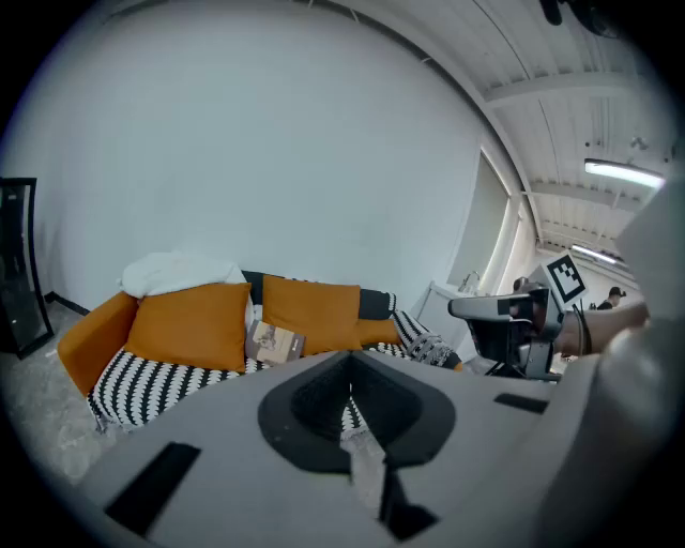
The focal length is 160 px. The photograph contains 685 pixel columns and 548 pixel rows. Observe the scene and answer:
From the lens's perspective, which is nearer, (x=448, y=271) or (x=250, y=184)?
(x=250, y=184)

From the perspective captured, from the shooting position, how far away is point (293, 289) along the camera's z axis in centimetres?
78.1

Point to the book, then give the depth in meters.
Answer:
(275, 344), 0.621 meters

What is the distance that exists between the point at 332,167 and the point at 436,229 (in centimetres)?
94.0

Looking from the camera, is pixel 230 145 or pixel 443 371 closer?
pixel 443 371

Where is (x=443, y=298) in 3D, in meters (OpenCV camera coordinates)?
(0.848, 0.213, 1.248)

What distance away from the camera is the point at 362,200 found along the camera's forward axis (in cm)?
92.2

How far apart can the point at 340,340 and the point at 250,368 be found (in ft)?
1.39

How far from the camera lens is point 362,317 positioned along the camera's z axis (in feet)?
3.37

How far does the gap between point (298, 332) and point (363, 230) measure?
2.268 feet

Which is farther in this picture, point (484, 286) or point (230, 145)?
point (484, 286)

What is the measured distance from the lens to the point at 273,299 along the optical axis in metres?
0.73

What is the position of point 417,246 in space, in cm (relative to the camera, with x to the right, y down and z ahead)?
(57.2, -20.6, 118.3)

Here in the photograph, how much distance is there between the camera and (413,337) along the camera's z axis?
0.92 meters

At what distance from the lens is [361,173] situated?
34.17 inches

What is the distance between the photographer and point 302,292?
0.79 m

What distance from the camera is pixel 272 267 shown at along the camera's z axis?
856 millimetres

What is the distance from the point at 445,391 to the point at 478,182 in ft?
7.81
